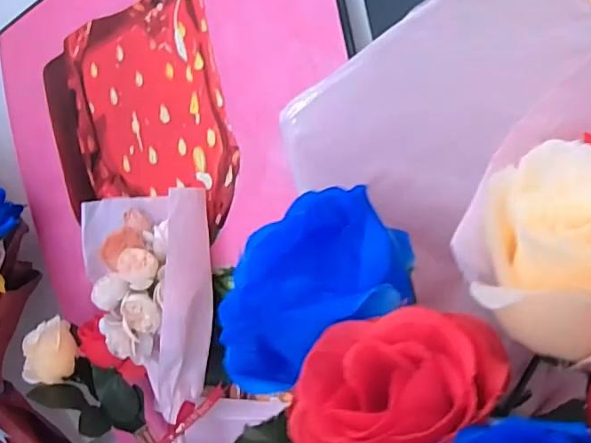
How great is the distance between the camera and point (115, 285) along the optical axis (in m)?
0.46

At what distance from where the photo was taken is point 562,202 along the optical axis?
0.398 feet

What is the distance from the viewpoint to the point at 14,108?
57.8 cm

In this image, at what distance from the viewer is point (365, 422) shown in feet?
0.42

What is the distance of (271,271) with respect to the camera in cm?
15.5

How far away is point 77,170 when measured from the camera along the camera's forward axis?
554 mm

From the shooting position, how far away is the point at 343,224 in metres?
0.15

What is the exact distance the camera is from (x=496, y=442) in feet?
0.34

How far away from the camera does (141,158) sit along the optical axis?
0.52 meters

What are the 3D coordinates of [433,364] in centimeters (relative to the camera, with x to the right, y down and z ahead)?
(3.3, 3.5, 12.8)

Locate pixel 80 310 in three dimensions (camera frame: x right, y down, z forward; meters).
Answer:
(-0.247, 0.093, 0.579)
